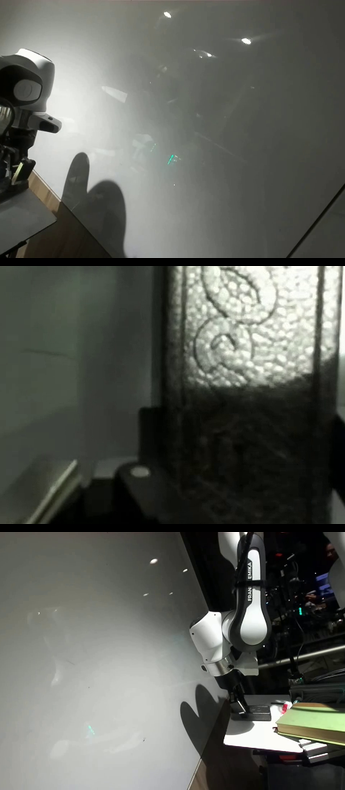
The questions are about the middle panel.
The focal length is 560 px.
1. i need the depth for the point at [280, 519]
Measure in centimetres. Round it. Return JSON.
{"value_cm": 16}
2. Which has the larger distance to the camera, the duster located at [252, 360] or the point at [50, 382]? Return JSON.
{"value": "point at [50, 382]"}
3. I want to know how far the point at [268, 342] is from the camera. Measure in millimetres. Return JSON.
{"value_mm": 157}
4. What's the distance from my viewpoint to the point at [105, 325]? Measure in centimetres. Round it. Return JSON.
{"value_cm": 20}
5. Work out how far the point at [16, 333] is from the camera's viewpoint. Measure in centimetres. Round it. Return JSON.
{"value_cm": 20}
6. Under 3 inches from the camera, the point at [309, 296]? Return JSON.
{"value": false}
